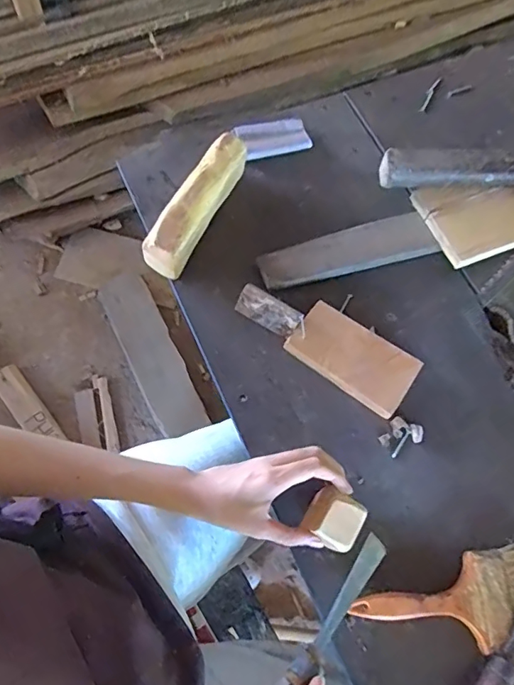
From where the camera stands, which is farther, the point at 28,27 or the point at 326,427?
the point at 28,27

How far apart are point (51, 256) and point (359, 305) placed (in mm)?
1095

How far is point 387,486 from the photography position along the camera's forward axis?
512 millimetres

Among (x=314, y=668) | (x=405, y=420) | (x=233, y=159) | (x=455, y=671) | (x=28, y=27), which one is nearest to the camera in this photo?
(x=314, y=668)

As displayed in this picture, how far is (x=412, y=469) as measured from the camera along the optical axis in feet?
1.71

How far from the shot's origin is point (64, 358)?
1288 millimetres

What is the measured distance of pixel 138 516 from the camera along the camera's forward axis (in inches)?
18.64

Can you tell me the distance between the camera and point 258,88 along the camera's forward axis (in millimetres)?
1436

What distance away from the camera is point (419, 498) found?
511 mm

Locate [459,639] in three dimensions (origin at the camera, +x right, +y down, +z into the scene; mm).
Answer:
(187, 277, 453)

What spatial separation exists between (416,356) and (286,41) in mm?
1191

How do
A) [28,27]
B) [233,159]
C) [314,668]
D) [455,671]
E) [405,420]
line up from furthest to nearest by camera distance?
[28,27] → [233,159] → [405,420] → [455,671] → [314,668]

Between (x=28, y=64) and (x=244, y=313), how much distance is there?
1.06m

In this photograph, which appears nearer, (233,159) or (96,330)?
(233,159)

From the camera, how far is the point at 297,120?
0.68 meters

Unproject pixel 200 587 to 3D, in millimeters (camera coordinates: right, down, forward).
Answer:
(-61, 266, 511)

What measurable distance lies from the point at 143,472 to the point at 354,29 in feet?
4.87

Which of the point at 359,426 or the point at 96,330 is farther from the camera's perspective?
the point at 96,330

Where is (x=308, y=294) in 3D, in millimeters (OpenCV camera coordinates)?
(56, -50, 580)

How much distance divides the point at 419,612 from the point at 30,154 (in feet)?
4.51

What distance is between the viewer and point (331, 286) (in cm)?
58.8

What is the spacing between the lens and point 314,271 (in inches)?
22.99

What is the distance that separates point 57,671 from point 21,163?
4.417 feet
